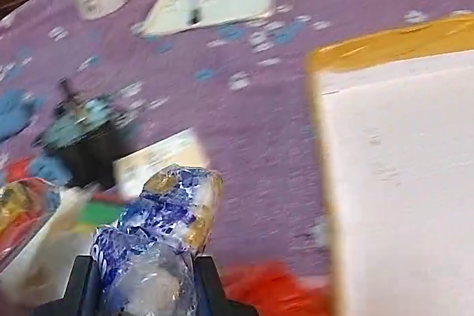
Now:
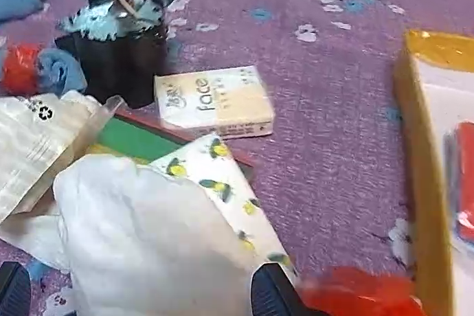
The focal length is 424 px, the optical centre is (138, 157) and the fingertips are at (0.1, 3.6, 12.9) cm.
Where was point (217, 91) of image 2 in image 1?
[162, 159]
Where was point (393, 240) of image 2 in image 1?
[317, 234]
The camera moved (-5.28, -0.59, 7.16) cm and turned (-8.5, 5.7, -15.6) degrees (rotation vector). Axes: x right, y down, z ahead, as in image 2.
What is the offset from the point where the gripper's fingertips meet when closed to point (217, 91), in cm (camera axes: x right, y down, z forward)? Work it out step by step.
In image 1: (162, 159)
Lens distortion: small
With the camera's turn undone = (162, 159) rotated by (8.5, -5.7, 15.6) degrees = (127, 97)
Disparity in x = 127 − 217 = -90 px
Pixels from centre = 127 − 138 = -11 px
Depth = (focal length × move right − pixels from centre × move ahead) / disparity = (424 × (-5.28) − (-11) × 7.16) / (-90) = (-2238.72 − (-78.76)) / (-90) = -2159.96 / (-90) = 24.0 cm
Right of the camera = (x − centre x) × depth / focal length = (217 − 138) × 24.0 / 424 = 4.5 cm
Down from the camera = (y − centre y) × depth / focal length = (91 − 157) × 24.0 / 424 = -3.7 cm
Offset = (right, down, depth) − fingertips = (4.5, -3.7, 24.0) − (0.1, 3.6, 12.9) = (4.4, -7.3, 11.1) cm
Between the fingers? no
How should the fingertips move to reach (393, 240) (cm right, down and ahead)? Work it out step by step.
In image 1: (317, 234)
Lens distortion: too large to triangulate
Estimated depth ≈ 17.9 cm
Right of the camera ≈ 12.6 cm
Down from the camera ≈ 4.1 cm
Offset = (right, down, depth) − fingertips = (12.6, 4.1, 17.9) − (0.1, 3.6, 12.9) = (12.5, 0.5, 5.0) cm
Between the fingers? no
